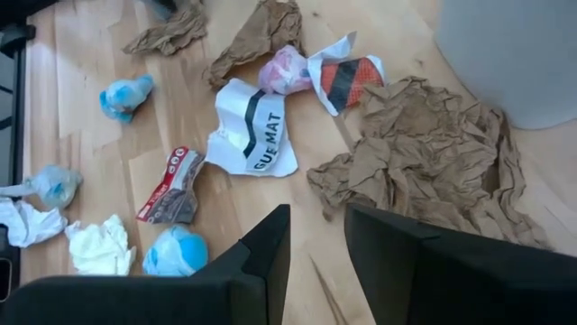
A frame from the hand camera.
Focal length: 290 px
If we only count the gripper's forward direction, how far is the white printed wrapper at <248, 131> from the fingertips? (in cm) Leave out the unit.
18.2
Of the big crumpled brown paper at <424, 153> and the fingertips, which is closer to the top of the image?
the big crumpled brown paper at <424, 153>
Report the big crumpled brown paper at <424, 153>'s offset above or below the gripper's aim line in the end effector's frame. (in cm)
down 2.2
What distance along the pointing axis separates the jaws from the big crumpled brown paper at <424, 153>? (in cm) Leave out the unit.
13.8
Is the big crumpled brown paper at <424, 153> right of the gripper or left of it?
right
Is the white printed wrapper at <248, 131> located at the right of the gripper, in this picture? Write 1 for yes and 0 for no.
0
